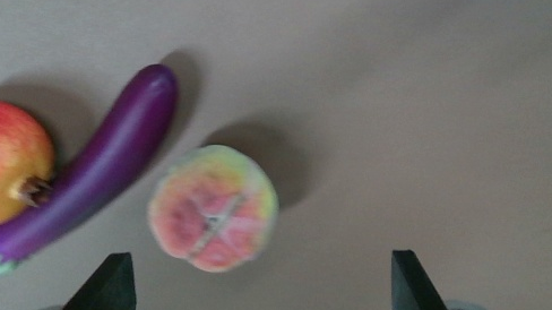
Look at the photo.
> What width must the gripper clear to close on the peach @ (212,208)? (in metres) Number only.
0.073
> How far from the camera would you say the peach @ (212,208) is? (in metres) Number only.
0.248
